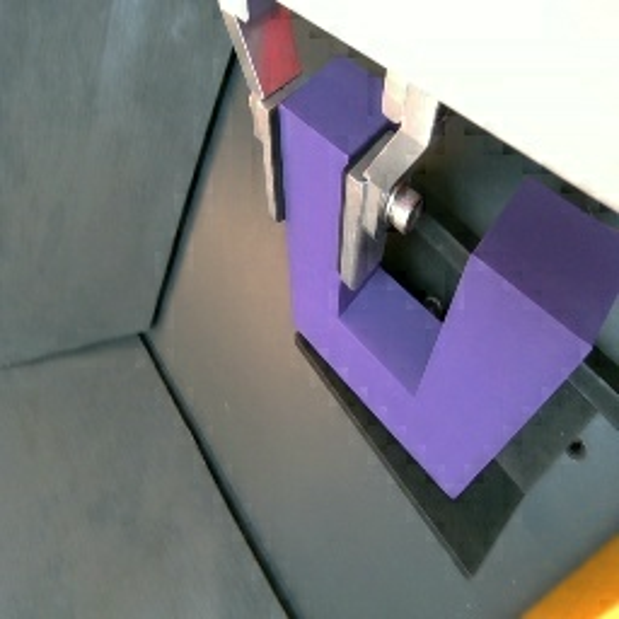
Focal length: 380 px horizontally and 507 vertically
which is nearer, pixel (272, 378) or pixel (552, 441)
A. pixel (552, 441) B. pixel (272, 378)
A
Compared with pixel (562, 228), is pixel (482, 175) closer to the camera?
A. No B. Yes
A
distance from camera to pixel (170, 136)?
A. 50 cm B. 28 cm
B
